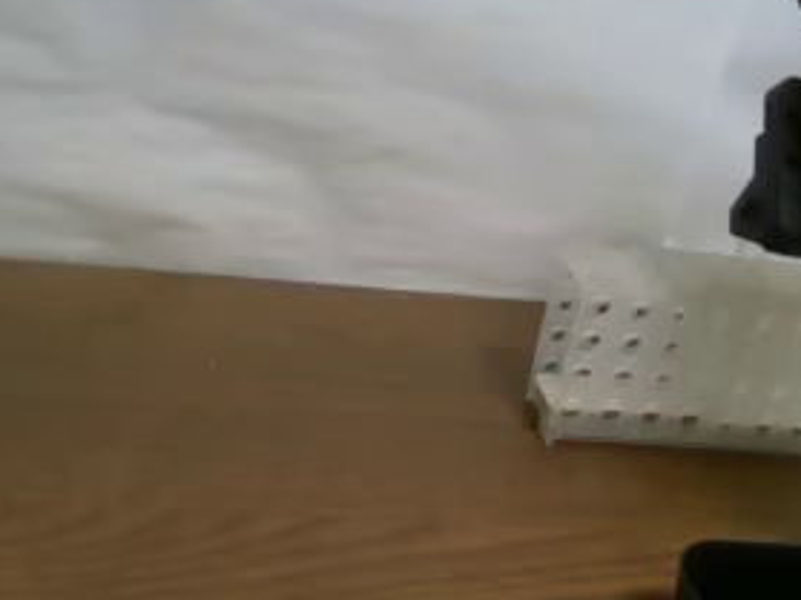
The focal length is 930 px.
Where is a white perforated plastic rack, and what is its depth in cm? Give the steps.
Pixel: (704, 348)
Edges: (709, 447), (721, 255)
Span in the image = √((721 - 709)² + (447 - 255)²) = 192 px
Physical span ≈ 10.3 cm
Depth = focal length · physical span / span in the image = 930 · 10.3 / 192 = 49.9 cm
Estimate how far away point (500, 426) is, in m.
0.502
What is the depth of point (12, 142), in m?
0.567
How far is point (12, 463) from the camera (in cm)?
41.6
